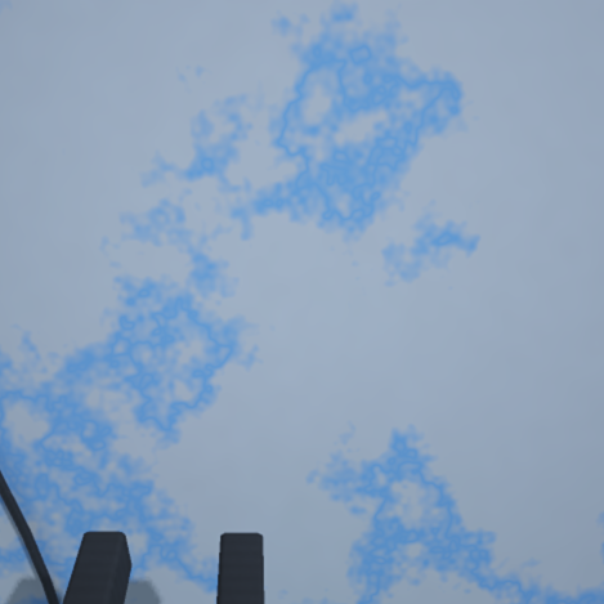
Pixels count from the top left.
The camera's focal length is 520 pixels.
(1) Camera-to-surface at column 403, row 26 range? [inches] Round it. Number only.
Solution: 5
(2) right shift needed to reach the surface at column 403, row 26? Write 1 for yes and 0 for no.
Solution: 1
